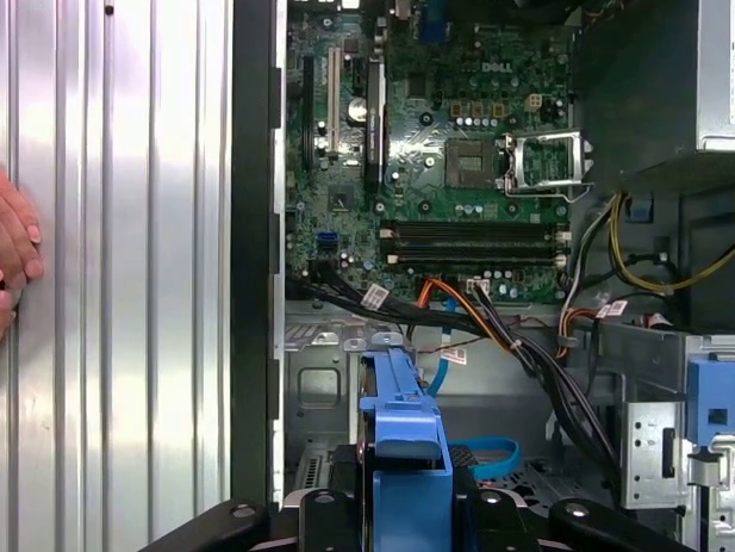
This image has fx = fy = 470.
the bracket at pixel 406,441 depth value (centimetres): 13
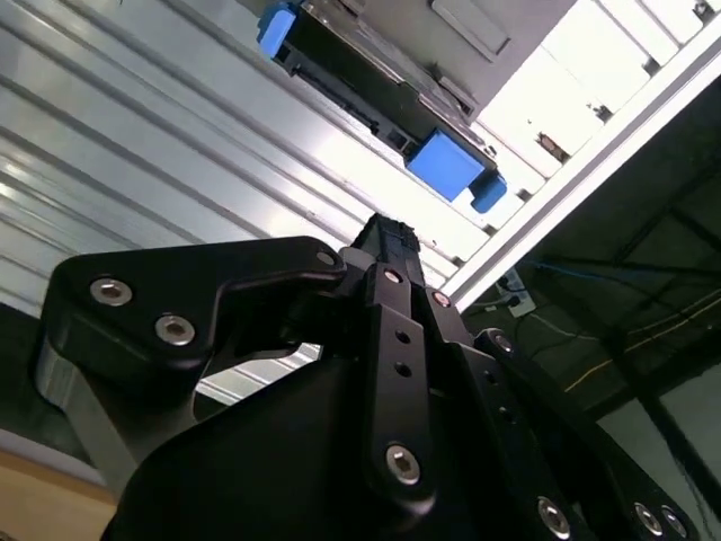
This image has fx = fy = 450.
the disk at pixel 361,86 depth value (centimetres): 17
